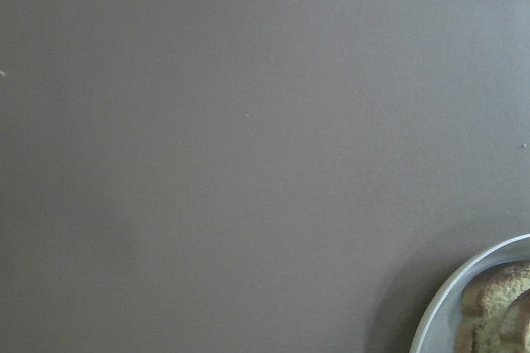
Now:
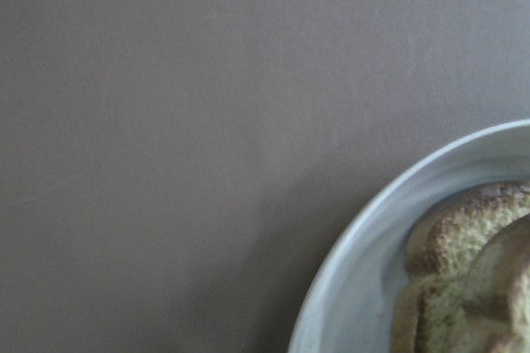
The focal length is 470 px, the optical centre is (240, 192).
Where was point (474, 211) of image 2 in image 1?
[500, 282]
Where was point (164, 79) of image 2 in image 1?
[334, 214]
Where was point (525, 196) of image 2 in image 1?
[526, 272]
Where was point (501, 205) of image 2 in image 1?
[514, 278]
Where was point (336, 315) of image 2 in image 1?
[427, 339]
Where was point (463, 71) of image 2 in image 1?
[490, 198]
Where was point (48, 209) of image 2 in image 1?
[279, 287]
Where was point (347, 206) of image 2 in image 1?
[429, 278]
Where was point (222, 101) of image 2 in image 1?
[364, 224]
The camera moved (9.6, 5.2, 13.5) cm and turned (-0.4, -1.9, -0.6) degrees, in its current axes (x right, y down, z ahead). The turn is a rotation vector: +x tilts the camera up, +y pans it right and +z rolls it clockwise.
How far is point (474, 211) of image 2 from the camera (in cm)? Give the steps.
Match in image 1: (500, 282)
Lens distortion: small
Without the rotation = (500, 282) rotated by (0.4, 1.9, 0.6) degrees = (519, 283)
Disparity in y = 283 - 211 = 72 px
Pixels from centre = 283 - 192 = 91 px
Depth = (focal length × move down - pixels from centre × move ahead) / disparity = (470 × 5.2 - 91 × 13.5) / 72 = (2444 - 1228.5) / 72 = 1215.5 / 72 = 16.9 cm
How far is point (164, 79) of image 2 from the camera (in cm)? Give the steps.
Match in image 1: (334, 214)
Lens distortion: small
Without the rotation = (334, 214) rotated by (0.4, 1.9, 0.6) degrees = (350, 212)
Disparity in x = 350 - 164 = 186 px
Pixels from centre = 350 - 240 = 110 px
Depth = (focal length × move right - pixels from centre × move ahead) / disparity = (470 × 9.6 - 110 × 13.5) / 186 = (4512 - 1485) / 186 = 3027 / 186 = 16.3 cm
